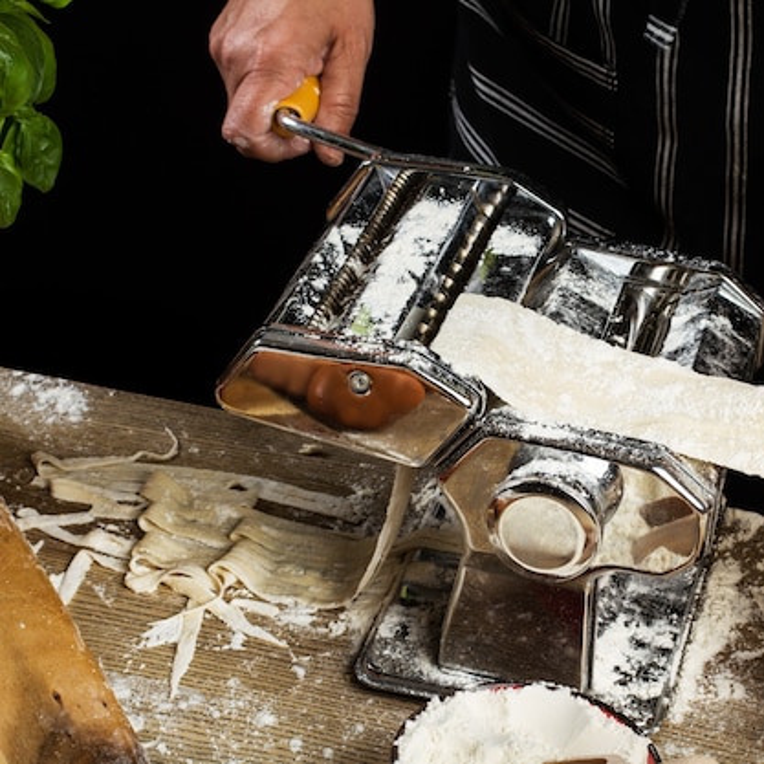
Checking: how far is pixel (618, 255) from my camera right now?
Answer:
124 centimeters
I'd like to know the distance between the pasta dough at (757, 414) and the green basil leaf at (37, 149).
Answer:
40 centimeters
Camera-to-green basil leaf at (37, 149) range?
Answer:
122 centimeters
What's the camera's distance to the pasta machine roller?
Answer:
113 centimeters
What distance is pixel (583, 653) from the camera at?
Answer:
121 centimeters
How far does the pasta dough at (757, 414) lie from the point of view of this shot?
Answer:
114 centimeters
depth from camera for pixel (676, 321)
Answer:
121 centimeters
